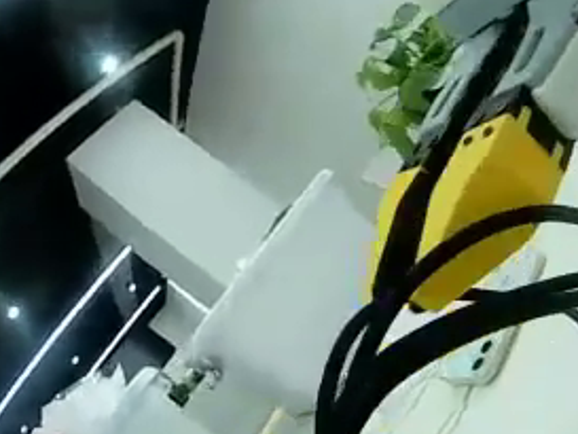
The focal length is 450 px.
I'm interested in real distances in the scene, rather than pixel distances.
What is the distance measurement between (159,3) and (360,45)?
156.0 cm

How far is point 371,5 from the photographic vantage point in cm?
254.4

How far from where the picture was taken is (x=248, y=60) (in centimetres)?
353.1

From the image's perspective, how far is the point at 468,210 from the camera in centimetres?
11.6

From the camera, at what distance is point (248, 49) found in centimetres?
345.3

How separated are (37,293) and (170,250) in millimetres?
2230

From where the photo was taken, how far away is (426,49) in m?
0.822

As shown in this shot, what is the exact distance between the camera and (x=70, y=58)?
8.889 feet

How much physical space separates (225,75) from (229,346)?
11.565 ft

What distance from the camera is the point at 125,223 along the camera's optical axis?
3164 millimetres

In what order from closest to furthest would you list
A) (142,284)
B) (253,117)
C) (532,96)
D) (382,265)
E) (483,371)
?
(532,96) → (382,265) → (483,371) → (253,117) → (142,284)

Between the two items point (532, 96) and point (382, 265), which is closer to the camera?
point (532, 96)

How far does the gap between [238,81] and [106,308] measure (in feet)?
11.266

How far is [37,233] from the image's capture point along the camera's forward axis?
11.857 ft

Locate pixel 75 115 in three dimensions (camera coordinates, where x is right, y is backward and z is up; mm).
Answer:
(-1675, -3146, 809)

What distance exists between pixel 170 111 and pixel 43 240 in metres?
1.781

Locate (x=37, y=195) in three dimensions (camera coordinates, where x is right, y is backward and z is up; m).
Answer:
(-2.120, -3.324, 0.210)

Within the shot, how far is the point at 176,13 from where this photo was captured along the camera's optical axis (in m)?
3.290

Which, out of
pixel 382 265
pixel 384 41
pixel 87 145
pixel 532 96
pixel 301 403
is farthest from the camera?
pixel 87 145

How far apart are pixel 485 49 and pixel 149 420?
0.646 metres

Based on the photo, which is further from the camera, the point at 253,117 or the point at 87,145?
the point at 253,117

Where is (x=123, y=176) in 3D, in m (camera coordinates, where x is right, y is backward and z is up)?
(-1.182, -3.036, 0.298)

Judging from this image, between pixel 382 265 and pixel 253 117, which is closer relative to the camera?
pixel 382 265
